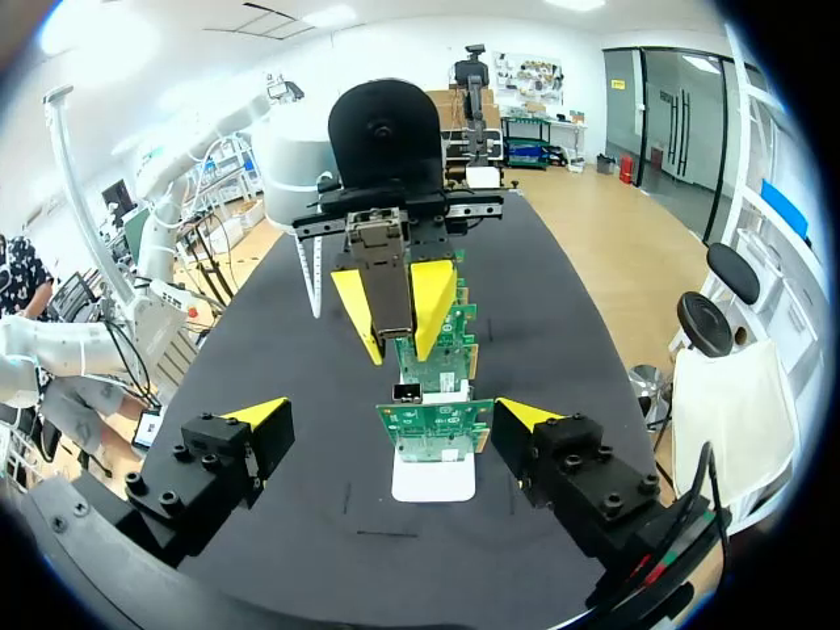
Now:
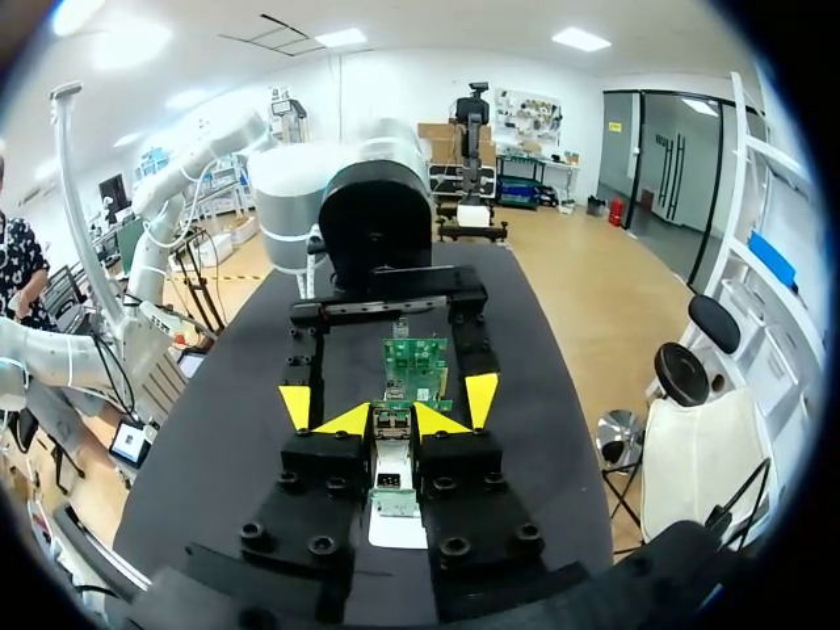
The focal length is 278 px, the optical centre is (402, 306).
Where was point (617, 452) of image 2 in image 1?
[645, 407]
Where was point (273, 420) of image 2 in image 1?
[289, 373]
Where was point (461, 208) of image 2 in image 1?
[470, 170]
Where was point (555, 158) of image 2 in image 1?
[561, 117]
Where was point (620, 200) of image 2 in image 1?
[629, 157]
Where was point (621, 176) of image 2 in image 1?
[628, 134]
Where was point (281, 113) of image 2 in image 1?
[278, 96]
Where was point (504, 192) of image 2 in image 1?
[512, 153]
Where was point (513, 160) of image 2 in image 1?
[518, 121]
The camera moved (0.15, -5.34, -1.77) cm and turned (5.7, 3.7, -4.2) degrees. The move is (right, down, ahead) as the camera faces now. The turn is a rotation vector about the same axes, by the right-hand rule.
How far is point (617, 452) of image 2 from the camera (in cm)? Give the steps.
Same point in image 1: (645, 407)
Lens distortion: too large to triangulate
Estimated depth: about 87.0 cm
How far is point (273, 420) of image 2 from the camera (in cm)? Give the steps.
Same point in image 1: (289, 373)
Lens distortion: too large to triangulate
Estimated depth: about 35.4 cm
